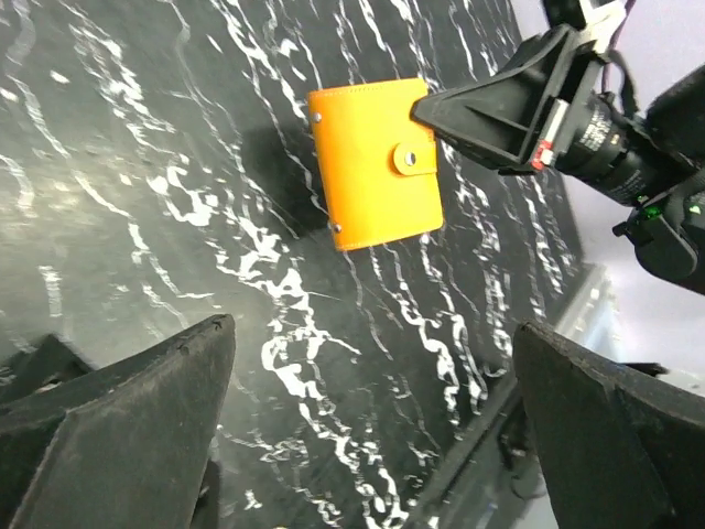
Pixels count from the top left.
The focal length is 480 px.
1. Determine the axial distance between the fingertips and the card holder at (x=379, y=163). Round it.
0.17 meters
